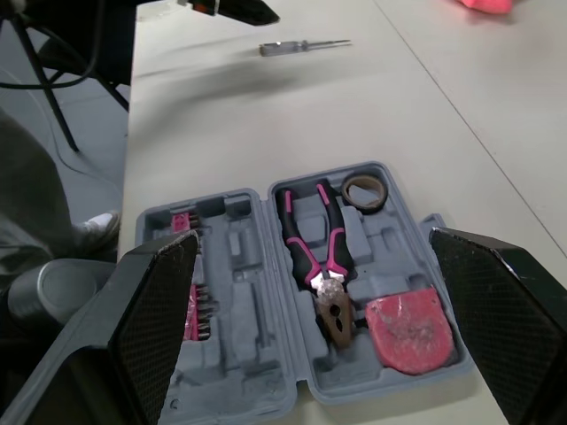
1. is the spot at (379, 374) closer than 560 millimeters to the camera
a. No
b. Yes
b.
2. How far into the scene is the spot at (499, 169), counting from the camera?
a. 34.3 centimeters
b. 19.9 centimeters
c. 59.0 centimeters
a.
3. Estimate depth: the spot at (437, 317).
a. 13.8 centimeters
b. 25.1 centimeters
b.
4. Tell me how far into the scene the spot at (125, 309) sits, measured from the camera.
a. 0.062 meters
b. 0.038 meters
a.
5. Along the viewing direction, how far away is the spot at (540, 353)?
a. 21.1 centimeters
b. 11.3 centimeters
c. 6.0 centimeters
c.
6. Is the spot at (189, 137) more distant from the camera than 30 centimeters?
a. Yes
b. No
a.
